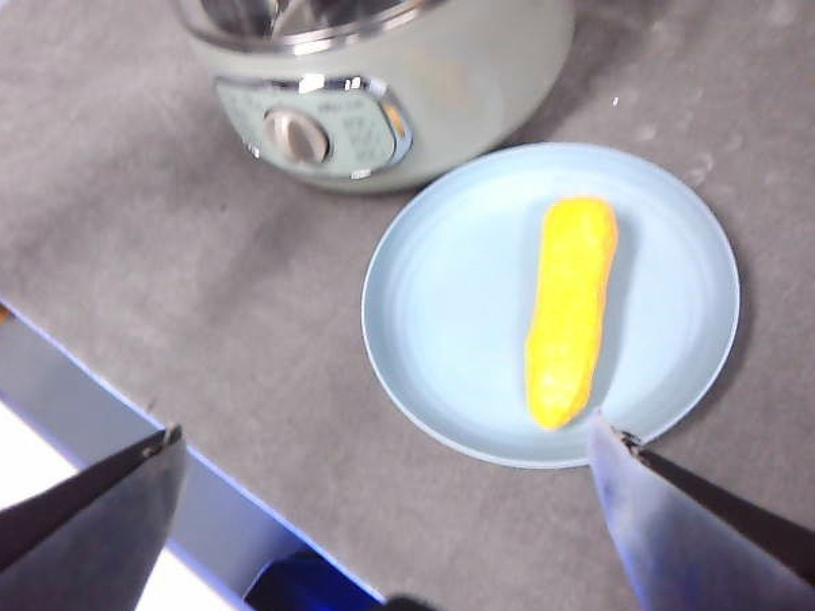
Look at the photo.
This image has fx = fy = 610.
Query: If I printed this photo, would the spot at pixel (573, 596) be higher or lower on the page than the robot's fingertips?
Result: In the photo, the spot at pixel (573, 596) appears lower than the robot's fingertips.
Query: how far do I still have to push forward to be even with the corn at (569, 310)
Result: Approx. 17.6cm.
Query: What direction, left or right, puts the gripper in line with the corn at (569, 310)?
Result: Confirmed: right.
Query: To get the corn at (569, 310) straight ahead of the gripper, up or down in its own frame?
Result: It's down in the gripper's frame.
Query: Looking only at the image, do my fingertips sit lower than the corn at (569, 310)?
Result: Yes.
